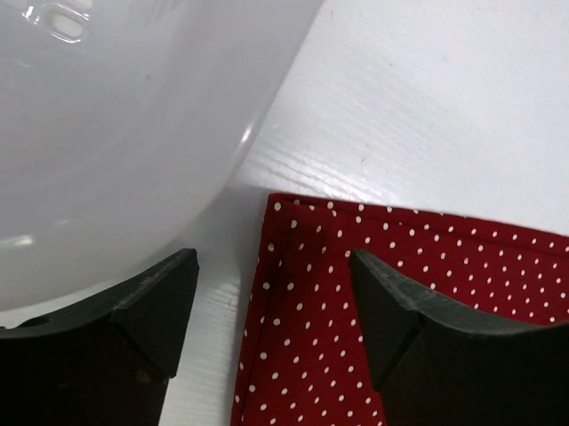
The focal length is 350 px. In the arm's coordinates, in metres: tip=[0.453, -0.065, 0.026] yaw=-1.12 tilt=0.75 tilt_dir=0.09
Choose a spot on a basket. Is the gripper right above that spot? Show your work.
Basket: pixel (116, 133)
Where the gripper would land: (271, 253)
Gap right in the image ≈ -0.058 m
Gap up in the image ≈ 0.052 m
Image right, in the arm's axes = (cos(yaw), sin(yaw)) = (cos(-1.12), sin(-1.12)) = (0.436, -0.900)
Image up, in the arm's axes = (-sin(yaw), cos(yaw)) = (0.900, 0.436)
Move = gap right × image right + gap up × image up = -0.058 × (0.436, -0.900) + 0.052 × (0.900, 0.436) = (0.022, 0.075) m
New position = tip + move = (0.453, -0.065) + (0.022, 0.075) = (0.475, 0.010) m
Distance to move = √(0.022² + 0.075²) = 0.078 m
Lined up (within 0.02 m)? 0.078 ≥ 0.02, so no
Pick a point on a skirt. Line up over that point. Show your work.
Skirt: pixel (302, 337)
Where the gripper would land: (271, 253)
Gap right in the image ≈ 0.014 m
Gap up in the image ≈ -0.044 m
Image right, in the arm's axes = (cos(yaw), sin(yaw)) = (cos(-1.12), sin(-1.12)) = (0.436, -0.900)
Image up, in the arm's axes = (-sin(yaw), cos(yaw)) = (0.900, 0.436)
Move = gap right × image right + gap up × image up = 0.014 × (0.436, -0.900) + (-0.044) × (0.900, 0.436) = (-0.033, -0.032) m
New position = tip + move = (0.453, -0.065) + (-0.033, -0.032) = (0.420, -0.097) m
Distance to move = √((-0.033)² + (-0.032)²) = 0.046 m
Lined up to begin with (within 0.02 m)? 0.046 ≥ 0.02, so no
